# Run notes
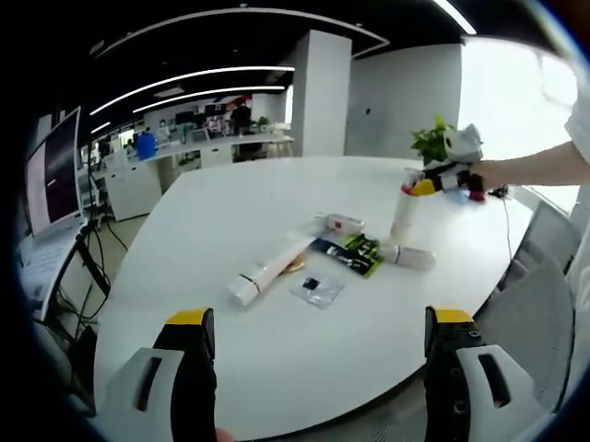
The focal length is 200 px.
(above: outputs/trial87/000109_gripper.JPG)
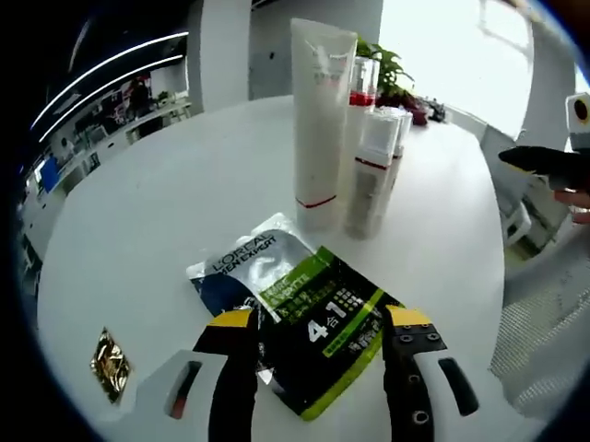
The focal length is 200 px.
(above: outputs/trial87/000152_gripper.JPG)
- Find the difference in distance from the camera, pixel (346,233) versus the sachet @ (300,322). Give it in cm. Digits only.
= 7.0
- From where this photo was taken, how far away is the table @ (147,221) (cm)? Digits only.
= 19.4
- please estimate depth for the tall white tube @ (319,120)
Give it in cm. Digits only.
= 12.2
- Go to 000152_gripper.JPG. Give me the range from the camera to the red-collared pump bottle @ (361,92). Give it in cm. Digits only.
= 14.5
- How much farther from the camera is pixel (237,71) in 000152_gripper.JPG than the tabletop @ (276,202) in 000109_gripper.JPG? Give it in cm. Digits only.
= 123.5
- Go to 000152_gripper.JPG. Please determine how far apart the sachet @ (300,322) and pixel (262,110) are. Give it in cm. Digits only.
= 75.2
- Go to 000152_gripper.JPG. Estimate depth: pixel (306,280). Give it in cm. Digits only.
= 15.4
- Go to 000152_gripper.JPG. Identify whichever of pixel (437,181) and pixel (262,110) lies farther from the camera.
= pixel (262,110)
